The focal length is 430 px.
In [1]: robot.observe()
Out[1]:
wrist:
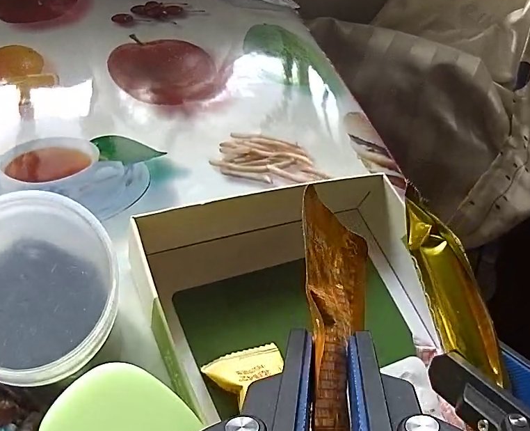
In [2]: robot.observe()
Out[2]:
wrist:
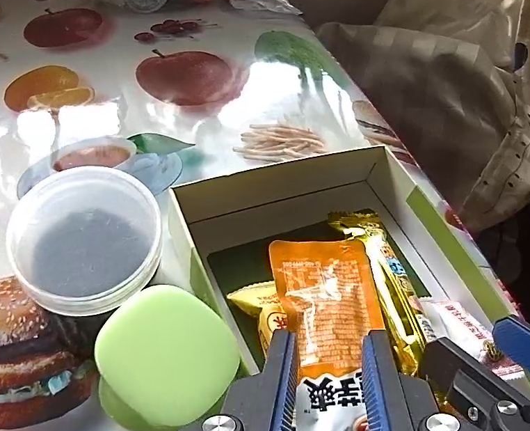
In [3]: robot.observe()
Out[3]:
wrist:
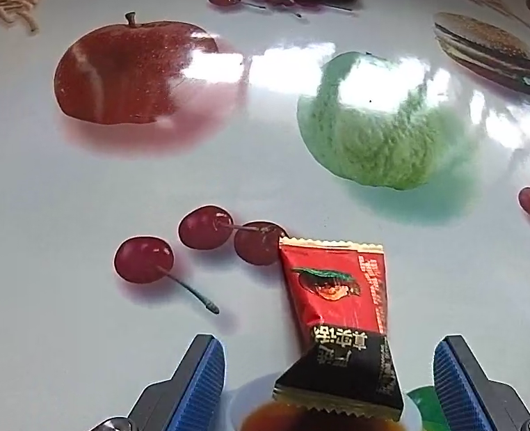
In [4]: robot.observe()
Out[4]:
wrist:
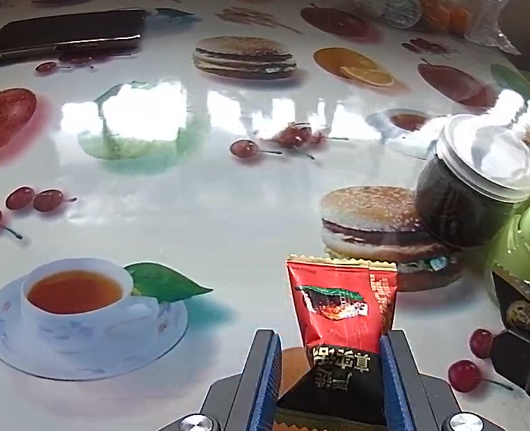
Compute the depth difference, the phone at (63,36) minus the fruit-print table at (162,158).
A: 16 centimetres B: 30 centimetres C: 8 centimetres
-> C
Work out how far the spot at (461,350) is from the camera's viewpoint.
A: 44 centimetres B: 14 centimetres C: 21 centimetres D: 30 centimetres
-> C
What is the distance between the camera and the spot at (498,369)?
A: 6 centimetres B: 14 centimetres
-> B
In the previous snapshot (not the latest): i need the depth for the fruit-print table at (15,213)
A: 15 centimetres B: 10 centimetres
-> A
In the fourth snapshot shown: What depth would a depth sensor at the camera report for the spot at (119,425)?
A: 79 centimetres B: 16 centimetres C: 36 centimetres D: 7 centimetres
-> B
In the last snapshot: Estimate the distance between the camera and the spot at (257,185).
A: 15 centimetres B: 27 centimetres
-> B
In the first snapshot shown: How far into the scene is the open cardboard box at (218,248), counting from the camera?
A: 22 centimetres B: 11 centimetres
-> A
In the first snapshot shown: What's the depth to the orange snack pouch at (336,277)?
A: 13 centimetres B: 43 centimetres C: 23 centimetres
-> A
